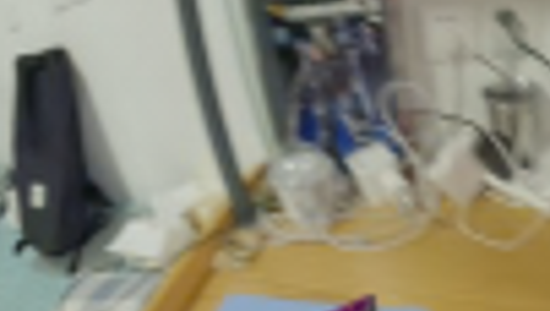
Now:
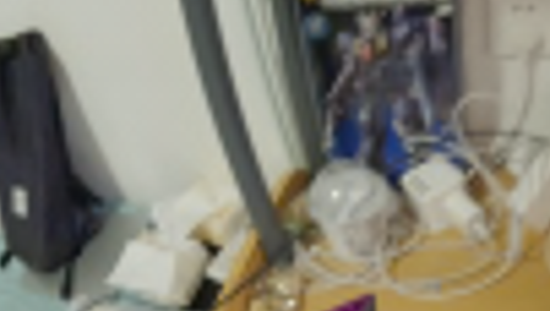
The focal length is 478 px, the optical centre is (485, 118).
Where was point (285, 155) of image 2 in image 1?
[261, 147]
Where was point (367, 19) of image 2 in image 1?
[318, 28]
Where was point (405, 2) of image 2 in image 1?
[345, 13]
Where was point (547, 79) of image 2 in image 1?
[470, 78]
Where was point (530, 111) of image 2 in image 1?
[462, 108]
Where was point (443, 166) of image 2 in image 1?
[381, 150]
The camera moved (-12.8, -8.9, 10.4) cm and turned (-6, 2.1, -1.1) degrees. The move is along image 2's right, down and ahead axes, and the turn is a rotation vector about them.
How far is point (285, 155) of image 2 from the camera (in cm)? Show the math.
Match in image 1: (261, 147)
Lens distortion: too large to triangulate
Depth ≈ 68.4 cm
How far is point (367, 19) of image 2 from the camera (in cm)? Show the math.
Match in image 1: (318, 28)
Lens distortion: too large to triangulate
Depth ≈ 51.7 cm
